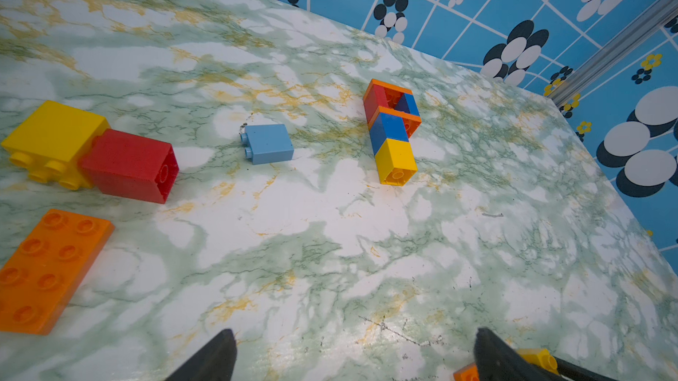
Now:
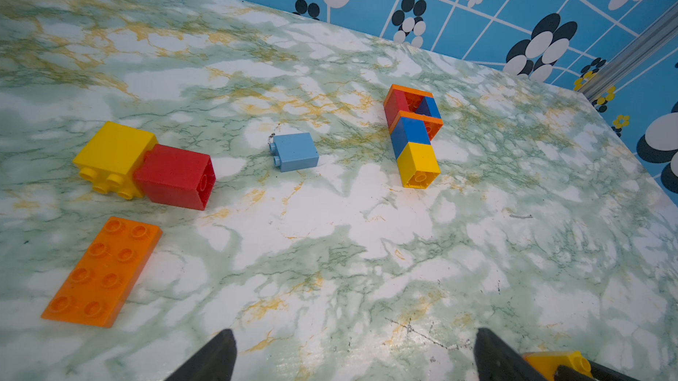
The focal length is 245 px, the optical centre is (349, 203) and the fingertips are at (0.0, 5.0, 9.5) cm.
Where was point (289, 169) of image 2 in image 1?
[262, 162]
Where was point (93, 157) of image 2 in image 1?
[27, 140]
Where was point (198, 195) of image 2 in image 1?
[158, 187]
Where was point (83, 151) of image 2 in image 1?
[15, 133]
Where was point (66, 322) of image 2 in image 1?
out of view
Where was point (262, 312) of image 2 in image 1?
[228, 313]
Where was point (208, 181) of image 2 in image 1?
[169, 172]
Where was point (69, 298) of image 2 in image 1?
out of view
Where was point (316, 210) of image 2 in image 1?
[289, 205]
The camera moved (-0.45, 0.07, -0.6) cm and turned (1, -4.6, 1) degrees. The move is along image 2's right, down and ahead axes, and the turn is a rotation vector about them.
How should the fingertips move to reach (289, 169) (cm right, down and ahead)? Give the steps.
Match in image 1: (262, 162)
Lens distortion: small
With the camera's turn undone = (262, 162) rotated by (-1, 4.6, -1) degrees = (283, 169)
Parallax in x = 283 - 289 = -6 px, too small to triangulate
Depth by eye ≈ 25.0 cm
Right of the camera ≈ -6.1 cm
Down from the camera ≈ -3.3 cm
From the fingertips = (right, down, depth) - fingertips = (-6.1, -3.3, 25.0) - (0.0, 5.0, 9.5) = (-6.1, -8.3, 15.5) cm
If I closed now, would that point be between the fingertips? no
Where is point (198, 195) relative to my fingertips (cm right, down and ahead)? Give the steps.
Match in image 1: (158, 187)
Lens distortion: small, but non-square pixels can throw off triangulation
Depth by eye ≈ 19.0 cm
Right of the camera = (x - centre x) · depth / focal length = (198 - 349) · 19.0 / 245 = -11.7 cm
Down from the camera = (y - centre y) · depth / focal length = (195 - 203) · 19.0 / 245 = -0.6 cm
From the fingertips = (right, down, depth) - fingertips = (-11.7, -0.6, 19.0) - (0.0, 5.0, 9.5) = (-11.7, -5.6, 9.5) cm
If I closed now, would that point be between the fingertips? no
